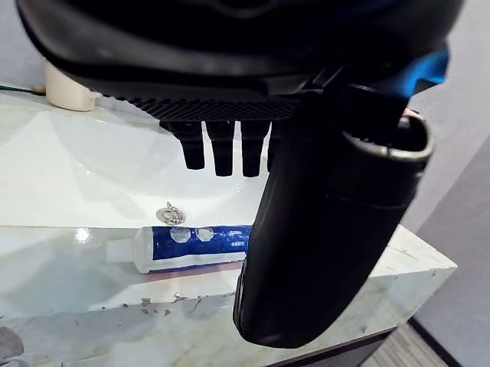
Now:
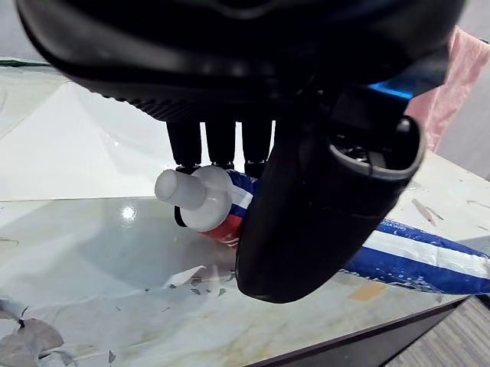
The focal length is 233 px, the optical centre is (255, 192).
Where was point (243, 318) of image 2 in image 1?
[189, 339]
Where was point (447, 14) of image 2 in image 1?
on the gripper
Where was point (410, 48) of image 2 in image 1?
on the gripper
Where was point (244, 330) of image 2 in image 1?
[189, 352]
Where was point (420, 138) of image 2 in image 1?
on the gripper
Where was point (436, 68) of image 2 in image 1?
on the gripper
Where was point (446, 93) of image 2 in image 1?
hidden
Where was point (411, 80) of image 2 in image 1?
on the gripper
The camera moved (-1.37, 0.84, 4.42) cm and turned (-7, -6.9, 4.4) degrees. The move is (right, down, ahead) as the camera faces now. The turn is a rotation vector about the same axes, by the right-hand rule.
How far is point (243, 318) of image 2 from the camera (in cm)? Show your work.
Same point in image 1: (189, 339)
Lens distortion: small
Corrected for the turn = (189, 339) rotated by (7, 6.9, -4.4) degrees = (231, 302)
Parallax in y = 302 - 318 = -16 px
Pixels from centre = 302 - 192 = 110 px
Depth = (focal length * move down - pixels from centre * move ahead) / parallax = (233 * 0.84 - 110 * 4.42) / (-16) = (195.72 - 486.2) / (-16) = -290.48 / (-16) = 18.2 cm
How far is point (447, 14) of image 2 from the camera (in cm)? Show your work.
Same point in image 1: it moves with the camera, so can't triangulate
Estimated depth ~ 4.4 cm
